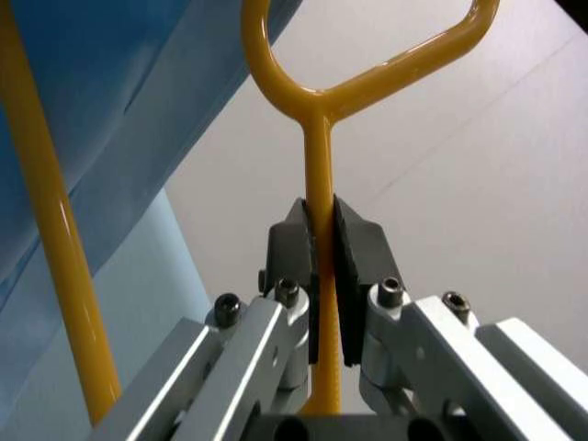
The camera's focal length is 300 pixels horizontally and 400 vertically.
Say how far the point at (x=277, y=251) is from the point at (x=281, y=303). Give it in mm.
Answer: ~20 mm
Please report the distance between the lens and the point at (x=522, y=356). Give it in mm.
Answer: ~67 mm
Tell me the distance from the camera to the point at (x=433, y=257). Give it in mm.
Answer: ~678 mm
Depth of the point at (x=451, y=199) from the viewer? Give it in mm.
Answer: ~719 mm
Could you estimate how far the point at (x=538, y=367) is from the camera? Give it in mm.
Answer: ~63 mm
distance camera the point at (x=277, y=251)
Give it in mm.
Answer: ~103 mm
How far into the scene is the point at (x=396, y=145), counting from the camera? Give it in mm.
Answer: ~749 mm
